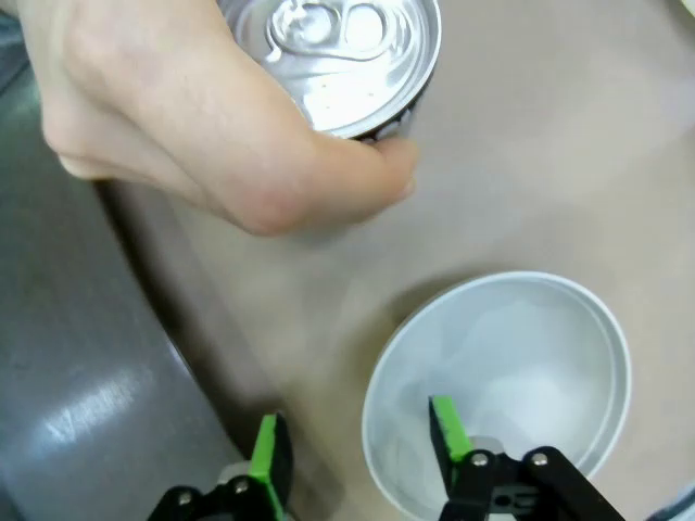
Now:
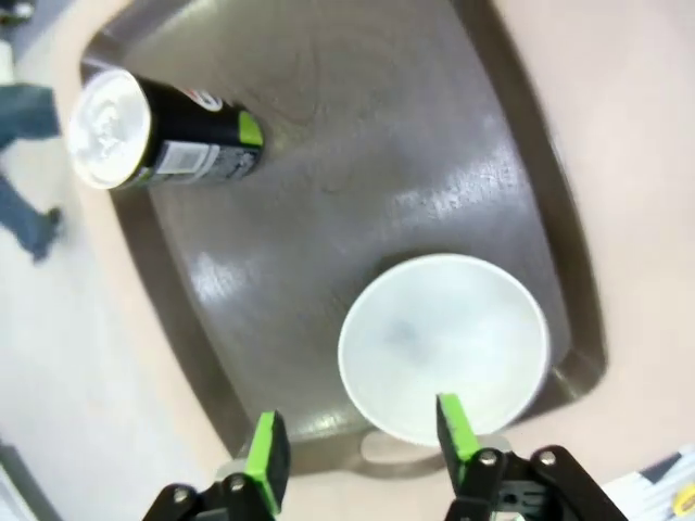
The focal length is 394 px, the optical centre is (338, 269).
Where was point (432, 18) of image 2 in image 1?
[25, 149]
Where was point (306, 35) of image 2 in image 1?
out of view
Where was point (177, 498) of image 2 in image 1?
on the gripper
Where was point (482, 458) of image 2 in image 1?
on the gripper
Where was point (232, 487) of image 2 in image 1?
on the gripper
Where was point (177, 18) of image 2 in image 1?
out of view
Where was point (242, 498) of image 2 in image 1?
on the gripper
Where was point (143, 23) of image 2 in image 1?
out of view
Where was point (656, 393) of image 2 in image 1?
out of view
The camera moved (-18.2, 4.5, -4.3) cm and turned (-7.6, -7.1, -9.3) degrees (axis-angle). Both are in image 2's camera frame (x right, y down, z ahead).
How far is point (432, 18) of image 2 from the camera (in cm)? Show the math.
Match in image 1: (25, 149)
Lens distortion: too large to triangulate
Estimated depth ≈ 19.8 cm
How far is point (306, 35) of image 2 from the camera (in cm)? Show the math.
Match in image 1: out of view, so can't triangulate
Estimated depth ≈ 20.9 cm
